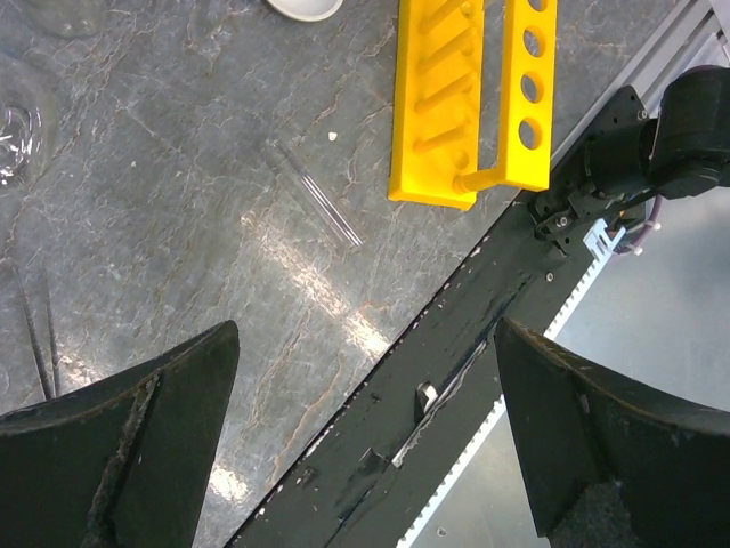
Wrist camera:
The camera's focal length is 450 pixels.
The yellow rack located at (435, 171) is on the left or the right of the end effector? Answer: right
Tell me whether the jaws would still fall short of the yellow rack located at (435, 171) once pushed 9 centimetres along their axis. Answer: yes
